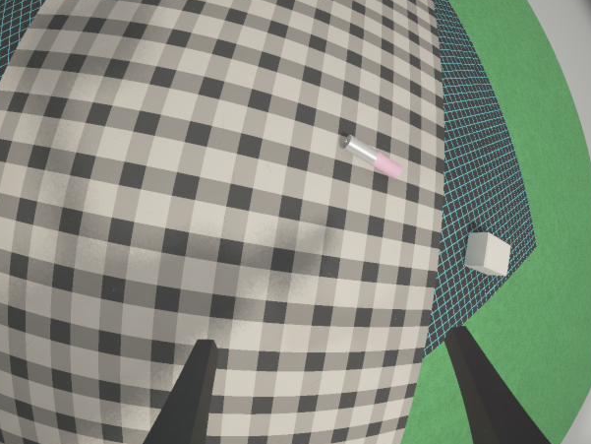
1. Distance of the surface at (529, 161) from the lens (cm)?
About 171.9 cm
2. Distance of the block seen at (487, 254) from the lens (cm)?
About 21.1 cm
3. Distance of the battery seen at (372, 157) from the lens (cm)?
About 18.9 cm
